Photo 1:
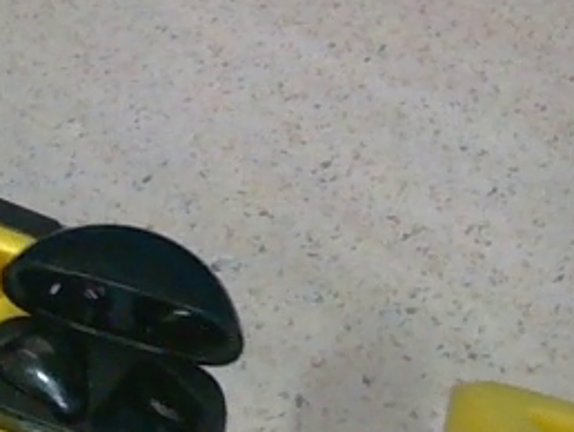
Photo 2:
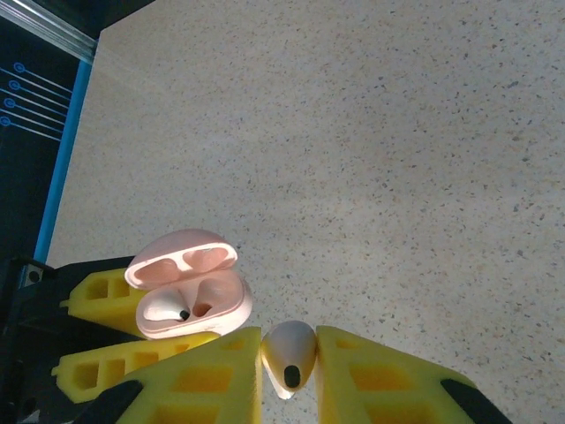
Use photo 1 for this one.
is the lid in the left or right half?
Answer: left
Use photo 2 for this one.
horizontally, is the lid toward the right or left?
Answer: left
